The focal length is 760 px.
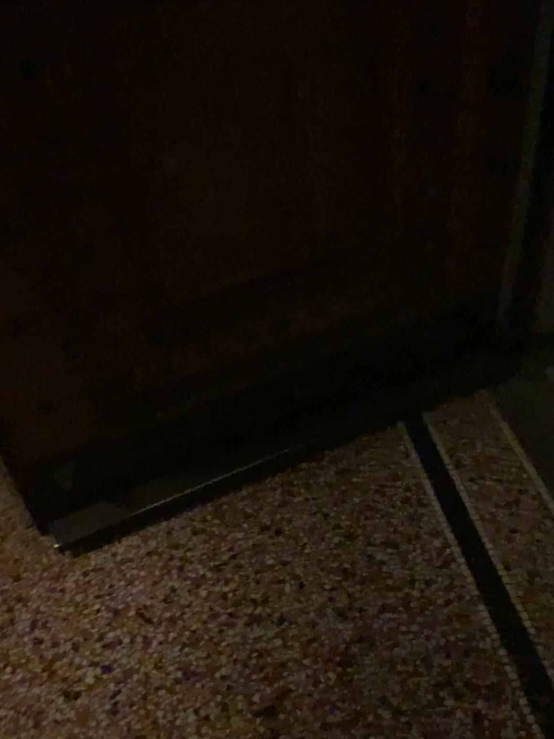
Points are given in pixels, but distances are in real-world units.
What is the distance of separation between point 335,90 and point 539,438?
3.12 ft

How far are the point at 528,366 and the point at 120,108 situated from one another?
1.28m

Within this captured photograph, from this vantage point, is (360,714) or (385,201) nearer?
(360,714)

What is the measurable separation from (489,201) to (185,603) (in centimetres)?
109

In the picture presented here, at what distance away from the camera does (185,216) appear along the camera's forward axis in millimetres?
1392

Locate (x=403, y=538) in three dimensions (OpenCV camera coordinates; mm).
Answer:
(272, 364, 1651)

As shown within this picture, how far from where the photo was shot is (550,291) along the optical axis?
80.3 inches

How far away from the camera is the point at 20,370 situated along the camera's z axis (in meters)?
1.39

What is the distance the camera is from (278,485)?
1.79 m

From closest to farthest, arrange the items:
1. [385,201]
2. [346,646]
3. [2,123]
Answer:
[2,123]
[346,646]
[385,201]

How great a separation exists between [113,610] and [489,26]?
1.37 metres

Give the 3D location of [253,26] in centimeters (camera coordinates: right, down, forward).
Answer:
(-4, -56, 124)

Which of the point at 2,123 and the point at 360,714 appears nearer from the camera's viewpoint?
the point at 2,123

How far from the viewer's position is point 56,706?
1.42 meters

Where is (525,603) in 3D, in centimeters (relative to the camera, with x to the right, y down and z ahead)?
(49, 46, 151)

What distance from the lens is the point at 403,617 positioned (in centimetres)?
151

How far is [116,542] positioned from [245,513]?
0.96ft

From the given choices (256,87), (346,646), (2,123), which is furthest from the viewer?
(346,646)

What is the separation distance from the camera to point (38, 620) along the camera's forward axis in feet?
5.09

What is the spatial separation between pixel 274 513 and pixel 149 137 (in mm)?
874

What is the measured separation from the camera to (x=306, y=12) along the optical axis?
1.27 metres

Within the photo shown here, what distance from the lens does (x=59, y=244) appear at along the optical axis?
4.21 feet
